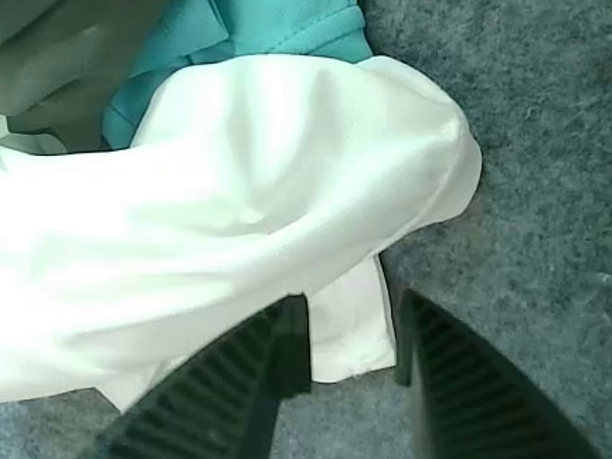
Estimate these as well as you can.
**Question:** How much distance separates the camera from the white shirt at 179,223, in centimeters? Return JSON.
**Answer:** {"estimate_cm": 18.0}

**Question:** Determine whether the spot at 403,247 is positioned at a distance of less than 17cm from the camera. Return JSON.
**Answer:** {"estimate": false}

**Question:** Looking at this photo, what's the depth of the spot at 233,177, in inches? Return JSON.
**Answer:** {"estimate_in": 7.1}

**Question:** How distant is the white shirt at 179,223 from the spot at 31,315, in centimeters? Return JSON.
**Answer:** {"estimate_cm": 5.0}

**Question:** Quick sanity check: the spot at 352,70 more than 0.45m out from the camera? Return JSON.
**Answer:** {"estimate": false}

